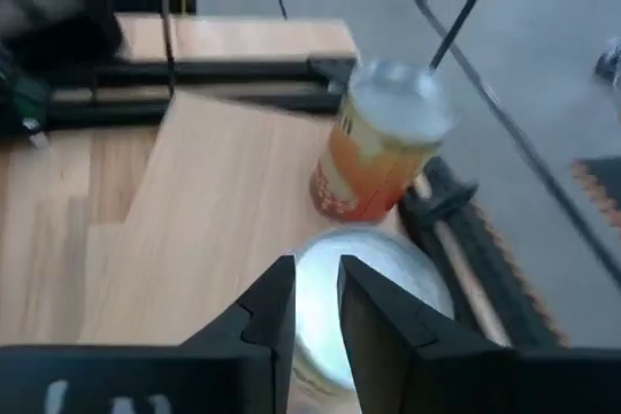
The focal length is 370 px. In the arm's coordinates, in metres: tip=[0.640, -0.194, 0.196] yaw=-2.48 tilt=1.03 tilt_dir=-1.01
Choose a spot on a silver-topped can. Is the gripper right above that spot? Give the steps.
Silver-topped can: pixel (323, 294)
Spot straight below the gripper: (256, 396)
Gap right in the image ≈ 0.012 m
Gap up in the image ≈ 0.012 m
Image right, in the arm's axes = (cos(yaw), sin(yaw)) = (cos(-2.48), sin(-2.48)) = (-0.789, -0.614)
Image up, in the arm's axes = (-sin(yaw), cos(yaw)) = (0.614, -0.789)
Move = gap right · image right + gap up · image up = 0.012 · (-0.789, -0.614) + 0.012 · (0.614, -0.789) = (-0.002, -0.017) m
Target = tip + move = (0.640, -0.194) + (-0.002, -0.017) = (0.638, -0.211) m
Distance to move = √((-0.002)² + (-0.017)²) = 0.017 m
Lined up (within 0.02 m)? 0.017 < 0.02, so yes
